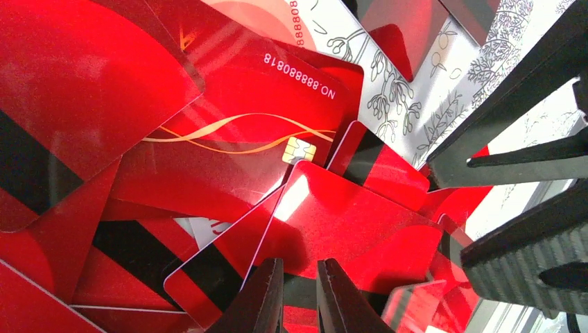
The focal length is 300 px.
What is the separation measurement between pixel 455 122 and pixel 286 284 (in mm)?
111

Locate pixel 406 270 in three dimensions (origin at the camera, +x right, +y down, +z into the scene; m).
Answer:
(0.049, 0.046, 0.131)

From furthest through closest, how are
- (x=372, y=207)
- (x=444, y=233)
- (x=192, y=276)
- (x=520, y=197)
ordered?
(x=520, y=197) → (x=444, y=233) → (x=372, y=207) → (x=192, y=276)

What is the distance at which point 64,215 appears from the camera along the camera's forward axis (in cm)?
6.7

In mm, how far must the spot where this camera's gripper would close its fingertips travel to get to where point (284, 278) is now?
8

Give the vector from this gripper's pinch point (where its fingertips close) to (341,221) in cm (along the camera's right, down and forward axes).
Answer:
(1.5, -1.4, 1.3)

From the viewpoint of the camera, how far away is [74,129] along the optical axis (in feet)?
0.216

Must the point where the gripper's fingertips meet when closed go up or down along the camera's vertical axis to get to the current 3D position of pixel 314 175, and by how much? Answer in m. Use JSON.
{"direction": "up", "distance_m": 0.031}

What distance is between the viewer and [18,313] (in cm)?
6.6

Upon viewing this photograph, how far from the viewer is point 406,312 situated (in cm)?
13.0

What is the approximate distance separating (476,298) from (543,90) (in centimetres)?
14.1

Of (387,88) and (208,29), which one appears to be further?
(387,88)

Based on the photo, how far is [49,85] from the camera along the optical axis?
63mm

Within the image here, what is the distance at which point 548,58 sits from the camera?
0.096 meters

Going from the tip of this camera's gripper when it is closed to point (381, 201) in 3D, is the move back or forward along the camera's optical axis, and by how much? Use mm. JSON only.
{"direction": "forward", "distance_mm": 21}

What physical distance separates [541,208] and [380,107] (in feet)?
0.210

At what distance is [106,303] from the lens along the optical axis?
0.077 m

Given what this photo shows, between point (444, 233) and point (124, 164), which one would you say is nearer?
point (124, 164)

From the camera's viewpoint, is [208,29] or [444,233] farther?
[444,233]

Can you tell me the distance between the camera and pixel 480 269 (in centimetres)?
7.4

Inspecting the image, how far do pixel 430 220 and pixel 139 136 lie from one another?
12.1 centimetres

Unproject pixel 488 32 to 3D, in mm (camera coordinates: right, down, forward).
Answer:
(95, -65, 145)

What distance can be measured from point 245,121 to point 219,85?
0.012 metres

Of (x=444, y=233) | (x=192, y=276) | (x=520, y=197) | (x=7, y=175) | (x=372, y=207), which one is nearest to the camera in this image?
(x=7, y=175)

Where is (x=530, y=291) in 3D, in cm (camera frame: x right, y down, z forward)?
(5.8, 3.1, 7.3)

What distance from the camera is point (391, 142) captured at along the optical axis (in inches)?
4.92
